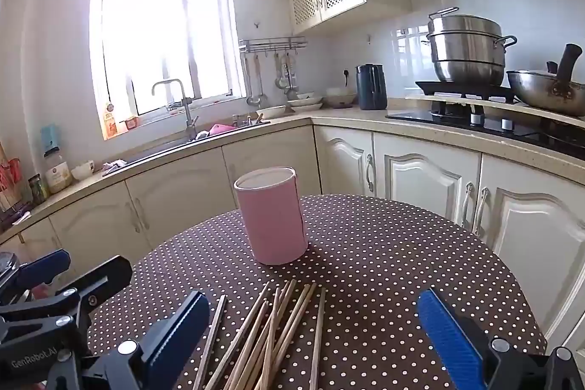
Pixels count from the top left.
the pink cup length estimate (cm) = 13.7
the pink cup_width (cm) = 7.5
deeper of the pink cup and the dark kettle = dark kettle
